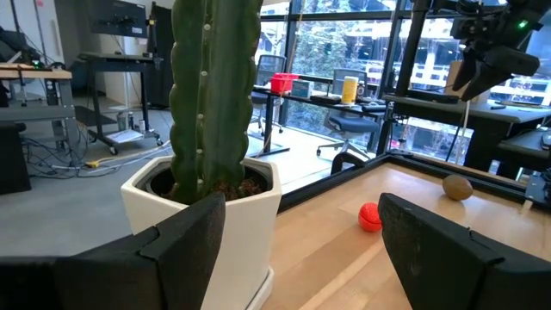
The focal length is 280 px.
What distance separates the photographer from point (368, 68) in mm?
3521

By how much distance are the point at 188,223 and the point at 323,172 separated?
8.773 feet

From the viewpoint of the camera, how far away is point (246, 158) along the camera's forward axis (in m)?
0.28

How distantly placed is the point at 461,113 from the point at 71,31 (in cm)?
492.0

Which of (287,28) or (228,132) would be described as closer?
(228,132)

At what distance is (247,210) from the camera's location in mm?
218

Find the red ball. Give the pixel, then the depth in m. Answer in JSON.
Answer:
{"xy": [369, 218], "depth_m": 0.430}

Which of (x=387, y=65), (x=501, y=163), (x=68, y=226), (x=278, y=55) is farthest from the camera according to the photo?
(x=278, y=55)

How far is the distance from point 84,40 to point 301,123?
3374 millimetres

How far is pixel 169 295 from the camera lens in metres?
0.06

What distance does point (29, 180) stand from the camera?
6.748 ft

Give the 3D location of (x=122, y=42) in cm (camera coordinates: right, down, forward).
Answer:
(-195.1, -144.5, 346.7)

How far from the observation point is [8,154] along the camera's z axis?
192.6cm

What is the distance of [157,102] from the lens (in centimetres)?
376.8

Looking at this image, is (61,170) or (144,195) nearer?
(144,195)

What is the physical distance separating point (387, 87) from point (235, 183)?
11.611 ft

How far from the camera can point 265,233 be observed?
0.24m

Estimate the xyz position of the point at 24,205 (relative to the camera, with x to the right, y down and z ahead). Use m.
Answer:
(-1.692, 0.318, 1.839)
